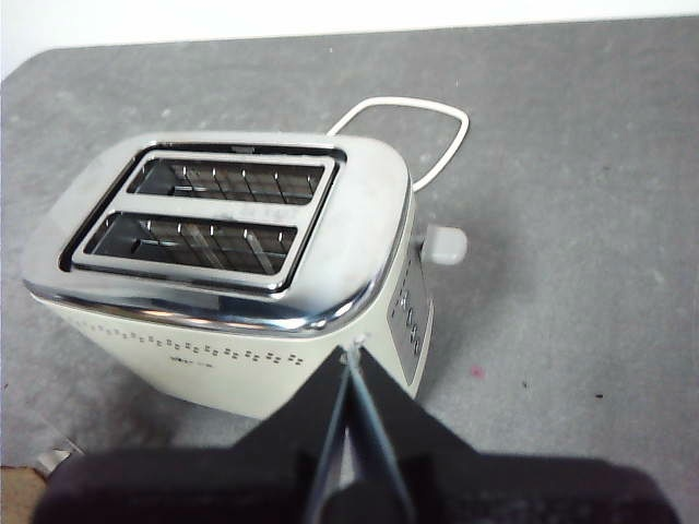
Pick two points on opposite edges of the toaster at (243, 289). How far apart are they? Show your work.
True size ≈ 22.2 cm
Opposite edges: (240, 412), (247, 132)
Size in pixels = √((247 - 240)² + (412 - 132)²) = 280 px
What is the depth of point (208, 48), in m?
0.86
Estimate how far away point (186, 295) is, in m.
0.28
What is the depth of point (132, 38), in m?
0.93
